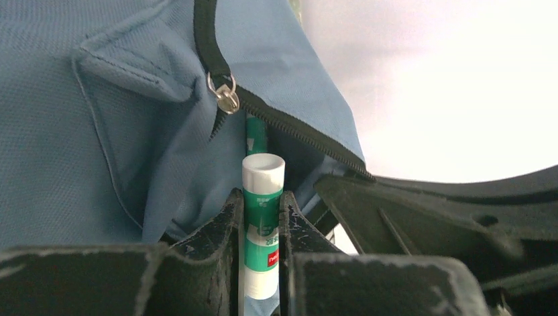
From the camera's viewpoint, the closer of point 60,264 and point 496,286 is point 60,264.
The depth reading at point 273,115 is 5.0 inches.
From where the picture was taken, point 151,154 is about 4.8 inches away.
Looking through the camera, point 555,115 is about 15.9 inches away.
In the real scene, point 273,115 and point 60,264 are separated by 4.0 inches, point to point.
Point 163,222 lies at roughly 4.9 inches from the camera.
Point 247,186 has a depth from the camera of 4.9 inches.
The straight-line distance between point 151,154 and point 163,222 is 1.2 inches.
